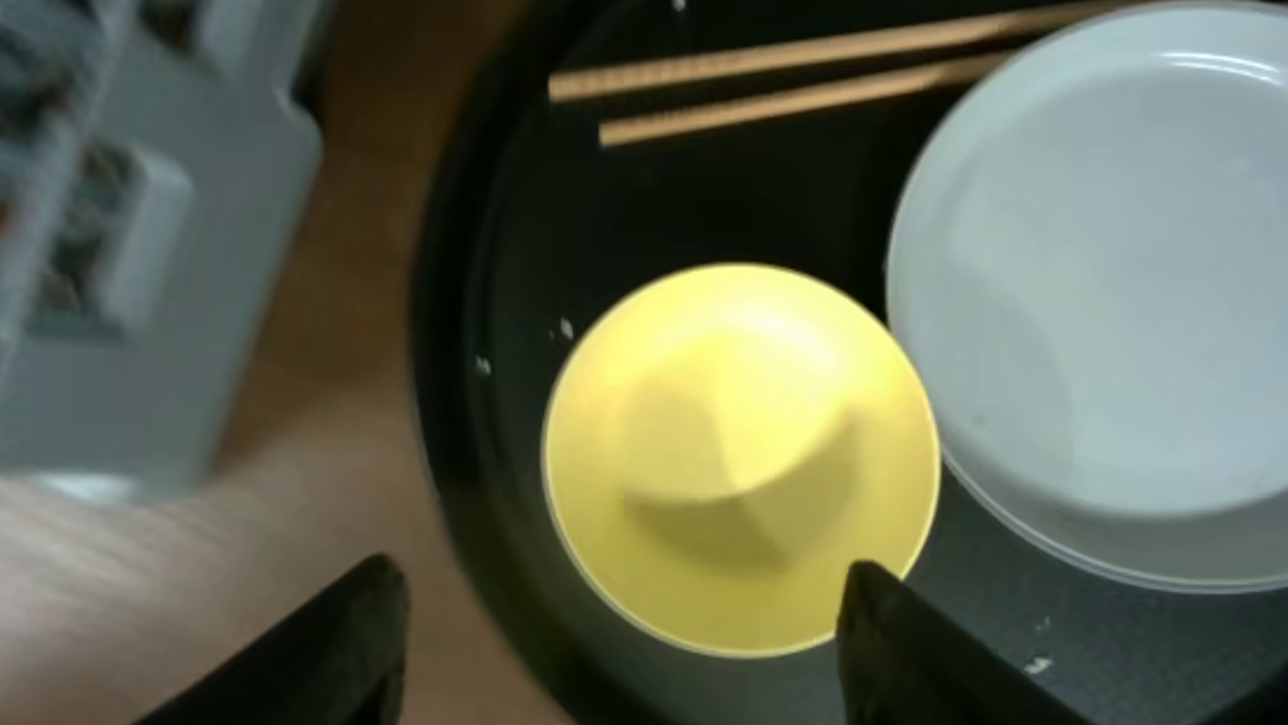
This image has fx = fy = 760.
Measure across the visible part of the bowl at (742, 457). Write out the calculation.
Real size ≈ 12.5 cm
Edges: (592, 585), (884, 329)
Size in the image = sqrt((884 - 592)^2 + (585 - 329)^2) = 388 px
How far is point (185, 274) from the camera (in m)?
0.268
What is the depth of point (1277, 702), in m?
0.245
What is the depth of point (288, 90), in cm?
28.6
